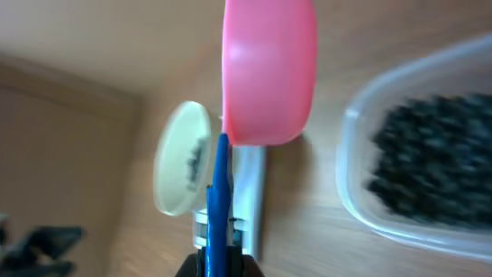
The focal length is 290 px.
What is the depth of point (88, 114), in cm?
107.9
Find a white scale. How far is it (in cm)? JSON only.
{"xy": [248, 154], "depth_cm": 40.6}
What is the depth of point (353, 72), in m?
0.323
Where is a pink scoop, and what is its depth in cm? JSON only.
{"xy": [270, 37], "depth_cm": 10.2}
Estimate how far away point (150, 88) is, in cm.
108.2
